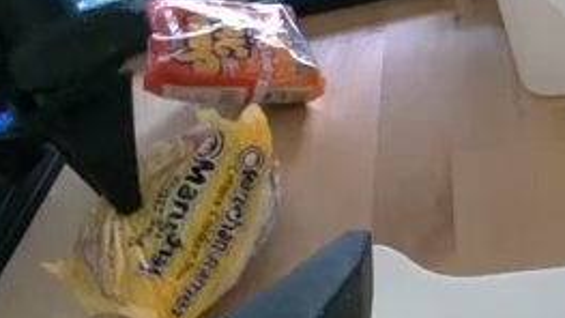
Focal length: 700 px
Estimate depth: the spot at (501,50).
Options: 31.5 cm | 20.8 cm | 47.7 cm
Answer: 47.7 cm
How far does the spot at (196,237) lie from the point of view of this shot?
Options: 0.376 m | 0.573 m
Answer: 0.376 m
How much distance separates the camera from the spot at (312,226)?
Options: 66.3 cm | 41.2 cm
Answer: 41.2 cm
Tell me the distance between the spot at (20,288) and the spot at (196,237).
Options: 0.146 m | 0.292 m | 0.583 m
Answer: 0.146 m
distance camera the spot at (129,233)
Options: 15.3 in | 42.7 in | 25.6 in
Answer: 15.3 in
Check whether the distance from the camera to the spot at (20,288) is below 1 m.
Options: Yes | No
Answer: Yes
